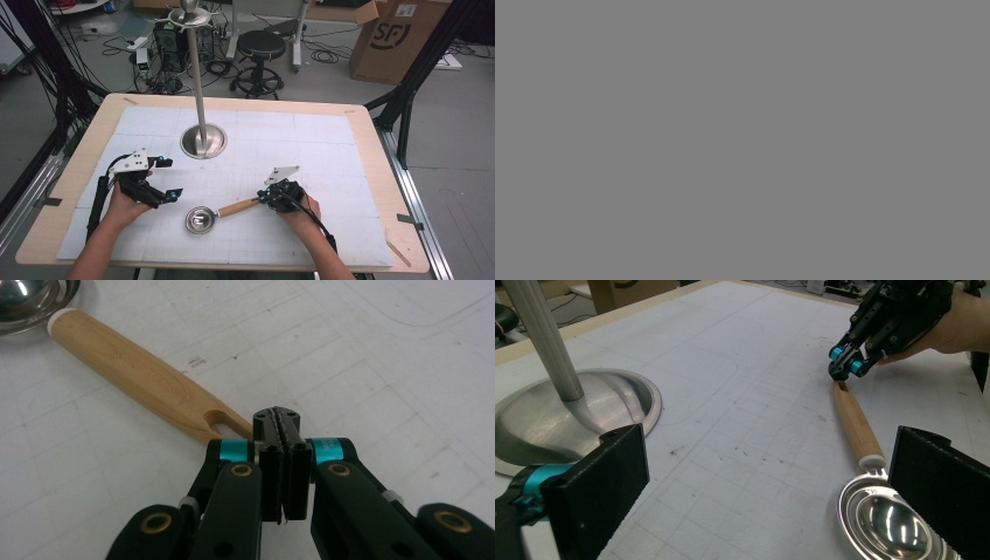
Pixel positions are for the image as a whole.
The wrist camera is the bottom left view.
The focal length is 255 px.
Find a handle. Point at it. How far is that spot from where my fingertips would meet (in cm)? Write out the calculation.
Where the fingertips would meet: at (267, 434), depth ≈ 11.2 cm
Handle: at (134, 373), depth ≈ 11.3 cm
Forward = object depth - fingertip depth = 11.3 - 11.2 = 0.1 cm
Right of the fingertips ≈ -5.9 cm
Down from the fingertips ≈ -2.8 cm
Straight-line distance = √(forward² + right² + down²) = √(0.1² + (-5.9)² + (-2.8)²) = 6.5 cm
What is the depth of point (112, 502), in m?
0.108
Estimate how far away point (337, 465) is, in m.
0.062
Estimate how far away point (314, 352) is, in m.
0.141
